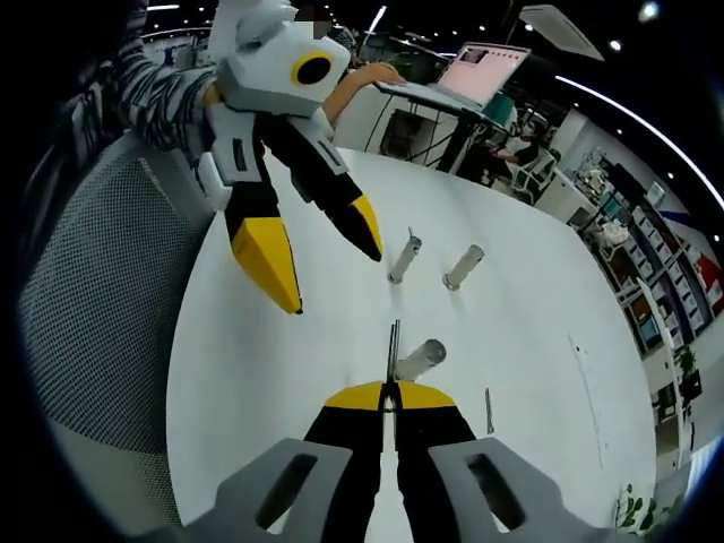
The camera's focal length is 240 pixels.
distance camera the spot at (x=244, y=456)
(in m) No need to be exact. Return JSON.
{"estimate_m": 0.12}
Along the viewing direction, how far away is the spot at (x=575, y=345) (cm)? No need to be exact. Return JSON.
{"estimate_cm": 32}
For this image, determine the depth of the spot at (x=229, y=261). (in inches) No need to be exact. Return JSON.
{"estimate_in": 9}
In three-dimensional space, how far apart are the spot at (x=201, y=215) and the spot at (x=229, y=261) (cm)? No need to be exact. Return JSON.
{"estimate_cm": 9}
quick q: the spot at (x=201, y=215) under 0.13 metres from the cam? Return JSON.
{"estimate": false}
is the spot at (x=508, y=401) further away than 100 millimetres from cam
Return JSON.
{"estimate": true}
